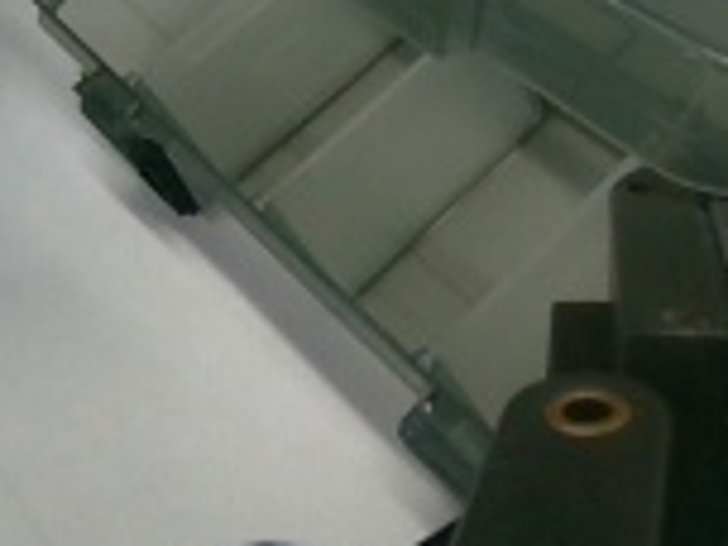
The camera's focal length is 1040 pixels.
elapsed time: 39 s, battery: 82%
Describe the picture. A blurry close-up shows a clear greenish plastic container with divided sections on a whitish surface, with dark gripper parts at the lower right.
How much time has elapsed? 39 s
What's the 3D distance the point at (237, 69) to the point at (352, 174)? about 1.9 in
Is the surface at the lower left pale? Yes, the surface there is whitish.
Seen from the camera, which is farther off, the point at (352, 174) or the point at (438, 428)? the point at (352, 174)
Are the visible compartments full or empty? They look empty
